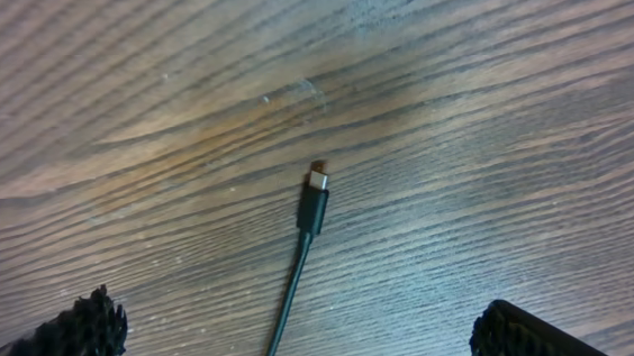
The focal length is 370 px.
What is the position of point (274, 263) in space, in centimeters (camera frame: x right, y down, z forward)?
(-2.1, 4.2, 17.7)

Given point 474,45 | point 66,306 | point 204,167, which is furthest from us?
point 66,306

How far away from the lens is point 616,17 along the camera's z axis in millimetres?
139

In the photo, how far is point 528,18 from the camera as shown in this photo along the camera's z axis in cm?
14.1

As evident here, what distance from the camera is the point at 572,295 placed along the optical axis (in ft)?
0.563

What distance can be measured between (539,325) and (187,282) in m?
0.158

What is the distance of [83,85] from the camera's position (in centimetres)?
15.9

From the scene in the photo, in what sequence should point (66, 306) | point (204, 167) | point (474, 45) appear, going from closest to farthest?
point (474, 45) < point (204, 167) < point (66, 306)

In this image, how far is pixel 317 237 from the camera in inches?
6.76

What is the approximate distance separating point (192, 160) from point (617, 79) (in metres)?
0.178

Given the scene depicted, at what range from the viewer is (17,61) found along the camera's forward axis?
0.158m

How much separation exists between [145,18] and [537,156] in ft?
0.571

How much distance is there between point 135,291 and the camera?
0.617ft

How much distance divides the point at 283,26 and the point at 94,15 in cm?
8.0

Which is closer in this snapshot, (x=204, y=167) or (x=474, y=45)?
(x=474, y=45)

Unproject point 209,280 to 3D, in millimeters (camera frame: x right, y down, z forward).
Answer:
(-55, 52, 183)

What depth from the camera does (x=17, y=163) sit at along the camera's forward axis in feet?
0.565

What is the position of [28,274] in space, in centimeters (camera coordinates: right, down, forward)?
(-15.5, 5.2, 19.0)

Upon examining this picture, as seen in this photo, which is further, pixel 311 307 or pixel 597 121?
pixel 311 307

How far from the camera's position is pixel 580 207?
0.524ft

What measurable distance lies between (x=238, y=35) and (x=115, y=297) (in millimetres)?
150
